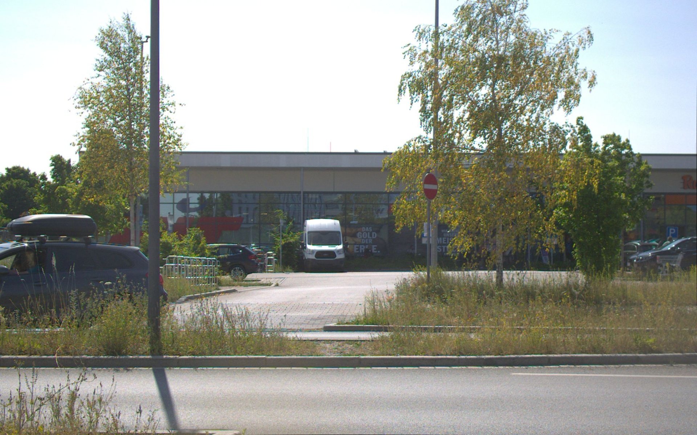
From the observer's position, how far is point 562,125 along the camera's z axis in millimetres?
27853

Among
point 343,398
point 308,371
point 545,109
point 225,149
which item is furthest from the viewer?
point 225,149

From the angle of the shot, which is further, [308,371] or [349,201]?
[349,201]

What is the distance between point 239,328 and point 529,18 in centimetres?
1656

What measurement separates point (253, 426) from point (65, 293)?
6317 mm

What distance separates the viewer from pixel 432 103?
97.0 ft

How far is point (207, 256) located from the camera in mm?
42730

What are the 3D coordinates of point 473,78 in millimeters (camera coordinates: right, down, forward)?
(2863, -3026, 28015)

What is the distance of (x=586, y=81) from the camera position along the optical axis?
1138 inches

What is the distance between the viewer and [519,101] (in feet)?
90.7

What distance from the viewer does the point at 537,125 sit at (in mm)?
28121

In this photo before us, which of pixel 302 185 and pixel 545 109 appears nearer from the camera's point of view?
pixel 545 109

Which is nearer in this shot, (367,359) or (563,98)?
(367,359)

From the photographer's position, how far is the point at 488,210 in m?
27.7

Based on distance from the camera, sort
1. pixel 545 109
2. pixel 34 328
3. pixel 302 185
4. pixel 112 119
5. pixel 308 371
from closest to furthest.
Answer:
pixel 308 371
pixel 34 328
pixel 545 109
pixel 112 119
pixel 302 185

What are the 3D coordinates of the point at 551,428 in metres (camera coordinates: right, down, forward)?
(1.67, 1.74, 10.11)

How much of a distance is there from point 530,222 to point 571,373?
13982 mm

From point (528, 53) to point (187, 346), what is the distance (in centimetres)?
1581

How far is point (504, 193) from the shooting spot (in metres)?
27.6

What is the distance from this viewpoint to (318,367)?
13882 mm

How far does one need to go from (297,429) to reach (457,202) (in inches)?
712

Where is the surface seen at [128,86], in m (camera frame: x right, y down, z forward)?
(-5.21, -3.00, 29.73)

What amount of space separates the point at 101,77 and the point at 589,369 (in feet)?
63.5
